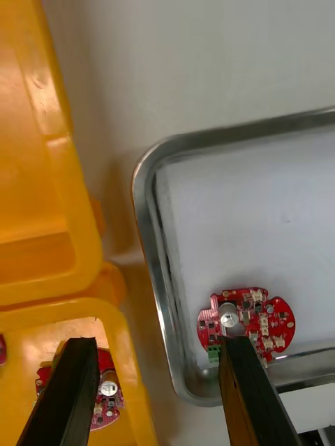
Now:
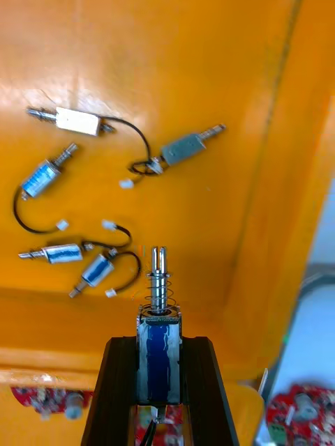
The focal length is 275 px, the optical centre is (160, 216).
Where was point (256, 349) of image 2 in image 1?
[73, 248]
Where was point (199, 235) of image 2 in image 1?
[14, 150]
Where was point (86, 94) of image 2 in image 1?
out of view
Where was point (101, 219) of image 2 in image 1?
out of view
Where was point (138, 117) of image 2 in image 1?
out of view
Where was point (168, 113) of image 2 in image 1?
out of view
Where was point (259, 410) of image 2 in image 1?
[121, 323]
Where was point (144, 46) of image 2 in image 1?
out of view
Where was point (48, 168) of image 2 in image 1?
out of view
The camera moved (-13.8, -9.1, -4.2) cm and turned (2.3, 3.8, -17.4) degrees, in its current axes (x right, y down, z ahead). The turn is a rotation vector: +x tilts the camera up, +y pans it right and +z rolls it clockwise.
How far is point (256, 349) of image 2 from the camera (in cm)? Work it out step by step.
In image 1: (73, 248)
Lens distortion: small
Corrected for the turn = (73, 248) rotated by (-2.3, -3.8, 17.4) degrees = (45, 229)
Shift in x = 45 − 256 = -211 px
Pixels from centre = 45 − 160 = -115 px
Depth = (focal length × move right − pixels from centre × move ahead) ÷ shift = (275 × (-13.8) − (-115) × (-4.2)) ÷ (-211) = (-3795 − 483) ÷ (-211) = -4278 ÷ (-211) = 20.3 cm
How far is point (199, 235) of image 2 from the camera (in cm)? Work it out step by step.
In image 1: (14, 150)
Lens distortion: small
Corrected for the turn = (14, 150) rotated by (-2.3, -3.8, 17.4) degrees = (18, 115)
Shift in x = 18 − 199 = -181 px
Pixels from centre = 18 − 160 = -142 px
Depth = (focal length × move right − pixels from centre × move ahead) ÷ shift = (275 × (-13.8) − (-142) × (-4.2)) ÷ (-181) = (-3795 − 596.4) ÷ (-181) = -4391.4 ÷ (-181) = 24.3 cm
